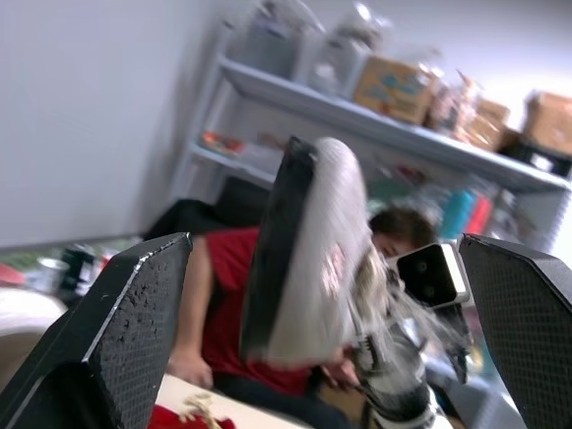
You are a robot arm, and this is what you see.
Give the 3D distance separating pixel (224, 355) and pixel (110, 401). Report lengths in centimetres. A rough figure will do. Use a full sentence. The distance of pixel (224, 355) from pixel (110, 401) is about 96 cm.
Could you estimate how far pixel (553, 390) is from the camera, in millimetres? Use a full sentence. The estimated depth of pixel (553, 390) from the camera is 66 mm.
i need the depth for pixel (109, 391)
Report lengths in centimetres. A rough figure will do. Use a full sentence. Measured from the camera, pixel (109, 391) is 6 cm away.
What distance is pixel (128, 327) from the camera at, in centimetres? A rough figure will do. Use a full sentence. The z-distance from the camera to pixel (128, 327) is 7 cm.
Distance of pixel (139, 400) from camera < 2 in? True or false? false
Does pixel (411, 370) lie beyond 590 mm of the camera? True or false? false
